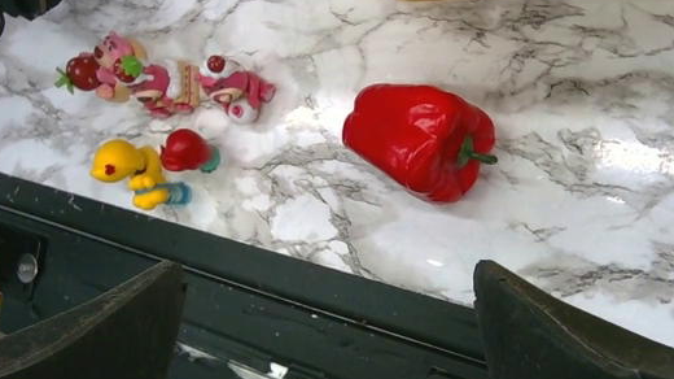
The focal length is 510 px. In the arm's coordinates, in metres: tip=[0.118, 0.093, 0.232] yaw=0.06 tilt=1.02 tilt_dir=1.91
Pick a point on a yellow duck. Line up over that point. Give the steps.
Yellow duck: at (117, 161)
Going straight down, the gripper lands at: (468, 256)
Gap right in the picture: about -0.275 m
Gap up in the picture: about 0.081 m
Picture right, in the arm's axes = (cos(yaw), sin(yaw)) = (cos(0.06), sin(0.06)) = (0.998, 0.060)
Picture up, in the arm's axes = (-sin(yaw), cos(yaw)) = (-0.060, 0.998)
Move = gap right * picture right + gap up * picture up = -0.275 * (0.998, 0.060) + 0.081 * (-0.060, 0.998) = (-0.279, 0.064) m
Target = tip + move = (0.118, 0.093) + (-0.279, 0.064) = (-0.161, 0.157) m
Length of the move = sqrt((-0.279)^2 + 0.064^2) = 0.286 m
Lined up to begin with (within 0.02 m)? 0.286 >= 0.02, so no
